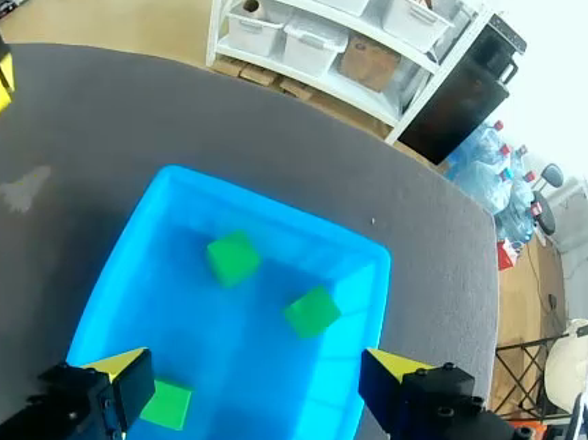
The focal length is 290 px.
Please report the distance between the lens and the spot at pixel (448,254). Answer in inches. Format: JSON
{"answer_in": 12.3}
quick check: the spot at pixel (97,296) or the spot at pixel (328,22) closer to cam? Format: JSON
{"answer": "spot at pixel (97,296)"}
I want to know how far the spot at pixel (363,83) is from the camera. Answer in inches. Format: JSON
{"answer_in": 56.7}
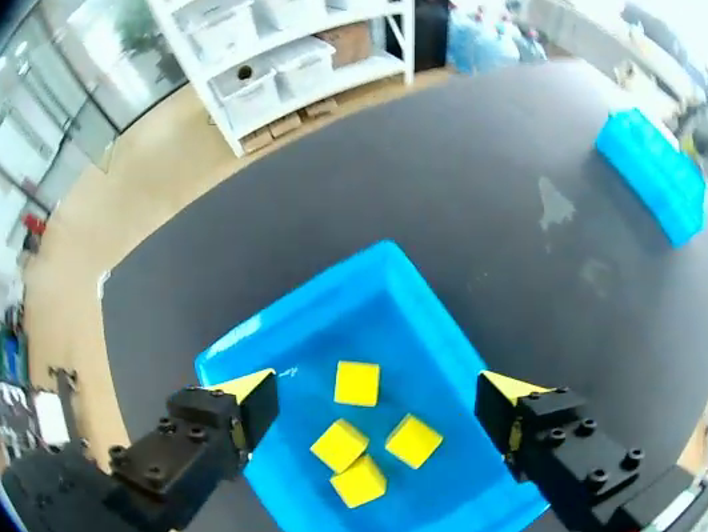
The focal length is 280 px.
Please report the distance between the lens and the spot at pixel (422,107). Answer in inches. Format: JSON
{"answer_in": 13.3}
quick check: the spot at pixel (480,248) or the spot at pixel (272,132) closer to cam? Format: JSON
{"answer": "spot at pixel (480,248)"}
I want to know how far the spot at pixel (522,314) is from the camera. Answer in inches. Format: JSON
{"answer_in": 8.8}
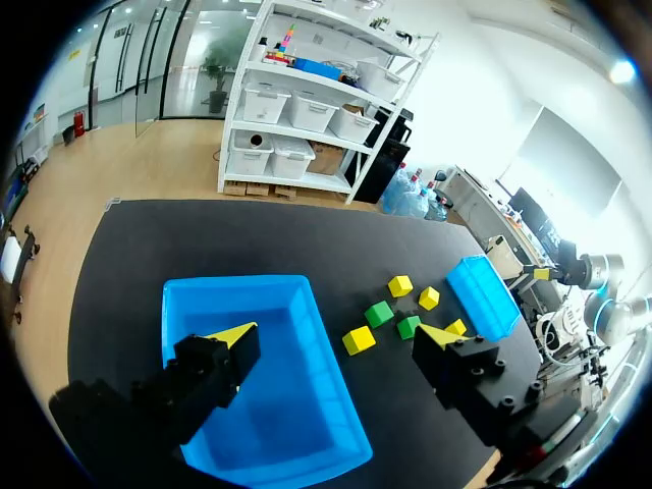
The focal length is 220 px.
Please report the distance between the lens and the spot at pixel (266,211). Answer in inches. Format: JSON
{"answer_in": 15.8}
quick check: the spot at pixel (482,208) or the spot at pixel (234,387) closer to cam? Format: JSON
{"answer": "spot at pixel (234,387)"}
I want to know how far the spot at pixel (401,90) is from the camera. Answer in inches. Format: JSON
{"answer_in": 53.3}
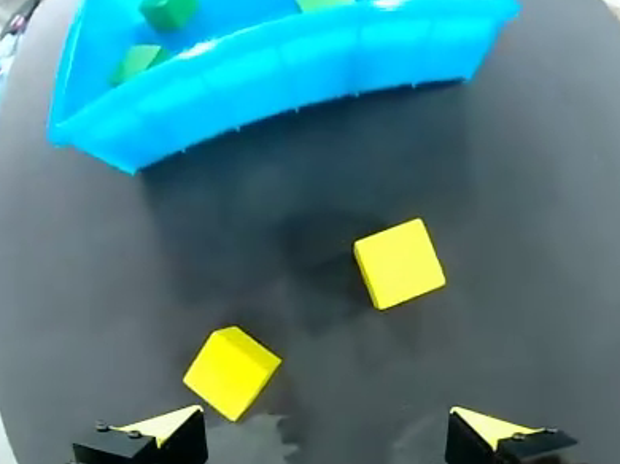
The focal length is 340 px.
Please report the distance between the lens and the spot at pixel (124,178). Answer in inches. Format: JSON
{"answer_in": 7.6}
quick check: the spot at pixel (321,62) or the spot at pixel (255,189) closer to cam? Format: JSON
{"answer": "spot at pixel (321,62)"}
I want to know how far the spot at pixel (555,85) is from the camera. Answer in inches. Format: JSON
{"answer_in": 6.9}
